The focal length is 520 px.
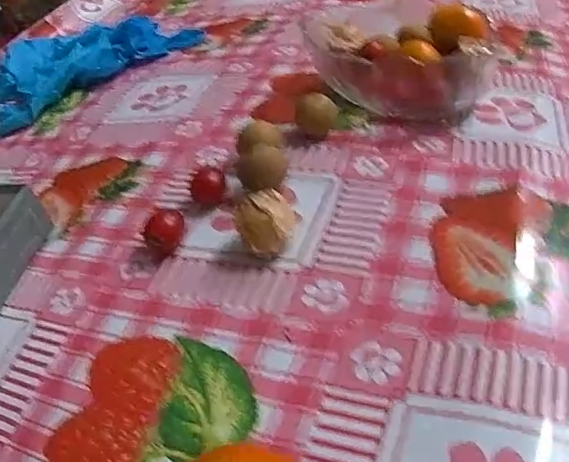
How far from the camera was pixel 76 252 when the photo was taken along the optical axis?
0.900 feet

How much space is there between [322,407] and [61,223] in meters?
0.204

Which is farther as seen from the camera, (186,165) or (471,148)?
(186,165)

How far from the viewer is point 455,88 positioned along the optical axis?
0.926 feet

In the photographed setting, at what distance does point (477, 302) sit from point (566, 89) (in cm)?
22.1

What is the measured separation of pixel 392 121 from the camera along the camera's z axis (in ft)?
1.032

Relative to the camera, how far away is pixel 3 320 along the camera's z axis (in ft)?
0.810

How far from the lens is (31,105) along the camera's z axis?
415 millimetres

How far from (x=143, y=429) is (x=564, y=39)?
1.467 ft

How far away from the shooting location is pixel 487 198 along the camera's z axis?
251 millimetres

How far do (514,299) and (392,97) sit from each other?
0.469 ft

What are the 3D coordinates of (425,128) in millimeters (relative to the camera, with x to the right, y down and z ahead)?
(85, -65, 304)

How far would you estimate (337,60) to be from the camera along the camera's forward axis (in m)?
0.291

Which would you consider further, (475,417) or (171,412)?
(171,412)

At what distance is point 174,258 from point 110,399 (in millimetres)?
81

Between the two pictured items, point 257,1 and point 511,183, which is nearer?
point 511,183

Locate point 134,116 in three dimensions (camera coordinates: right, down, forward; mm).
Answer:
(-111, -91, 378)

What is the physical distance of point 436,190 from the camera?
0.261 meters

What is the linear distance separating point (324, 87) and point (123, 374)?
24.1 centimetres

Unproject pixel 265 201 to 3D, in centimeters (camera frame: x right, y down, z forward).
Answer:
(-0.9, -1.4, 23.7)

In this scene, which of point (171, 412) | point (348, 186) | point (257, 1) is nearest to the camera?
point (171, 412)

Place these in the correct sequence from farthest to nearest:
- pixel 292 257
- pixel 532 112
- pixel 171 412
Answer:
pixel 532 112 → pixel 292 257 → pixel 171 412

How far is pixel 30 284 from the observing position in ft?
0.863
